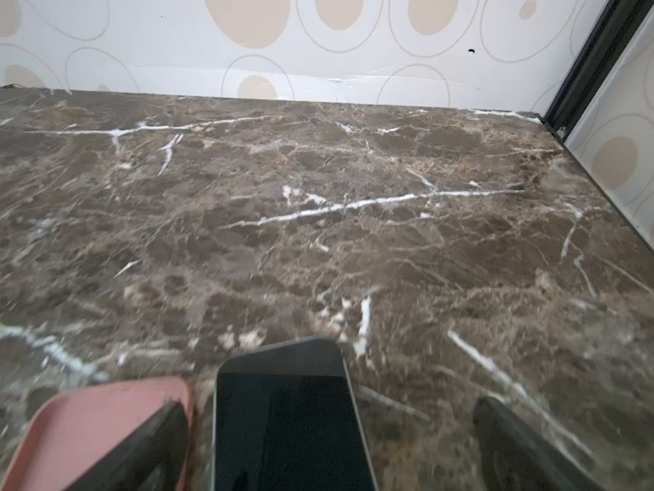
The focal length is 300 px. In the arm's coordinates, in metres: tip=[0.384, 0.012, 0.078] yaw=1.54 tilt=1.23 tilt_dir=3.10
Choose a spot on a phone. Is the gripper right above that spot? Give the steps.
Phone: at (292, 461)
Spot straight below the gripper: (328, 459)
Offset right in the image ≈ -0.017 m
Offset up in the image ≈ -0.002 m
Image right, in the arm's axes = (cos(yaw), sin(yaw)) = (cos(1.54), sin(1.54)) = (0.031, 1.000)
Image up, in the arm's axes = (-sin(yaw), cos(yaw)) = (-1.000, 0.031)
Move = offset right × image right + offset up × image up = -0.017 × (0.031, 1.000) + (-0.002) × (-1.000, 0.031) = (0.001, -0.017) m
New position = tip + move = (0.384, 0.012) + (0.001, -0.017) = (0.385, -0.005) m
Length of the move = √(0.001² + (-0.017)²) = 0.017 m
Lined up (within 0.02 m)? 0.017 < 0.02, so yes
